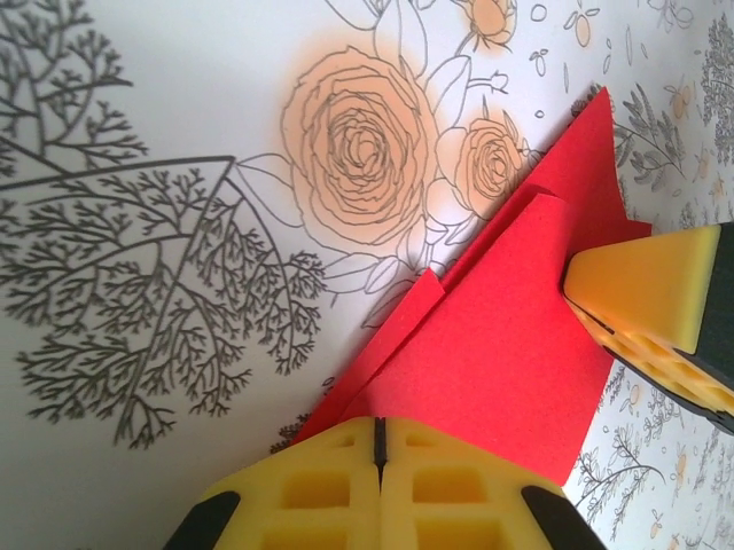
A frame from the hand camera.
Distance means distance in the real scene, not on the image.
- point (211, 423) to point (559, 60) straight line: 13.6cm
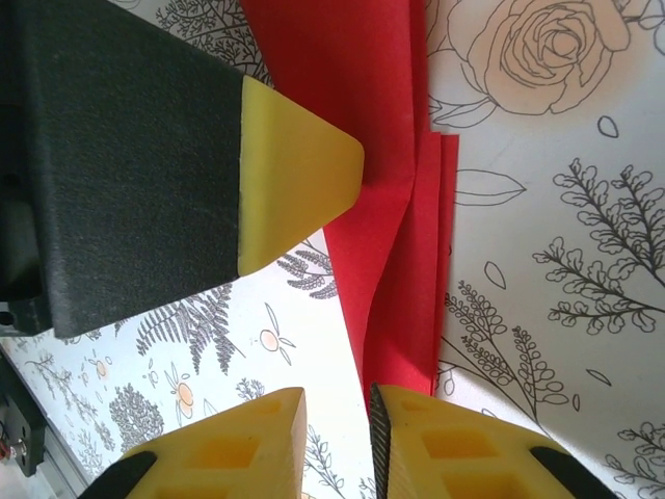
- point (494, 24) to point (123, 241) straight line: 8.4cm
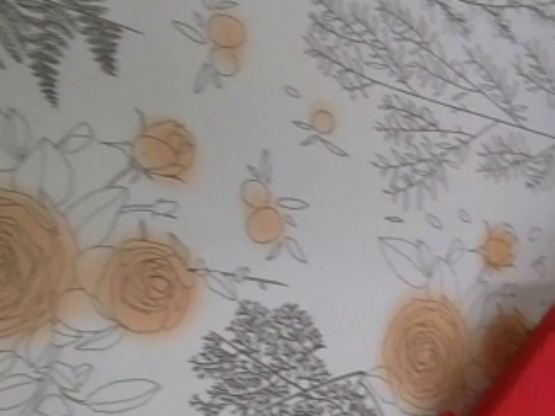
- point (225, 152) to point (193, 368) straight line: 6.6cm
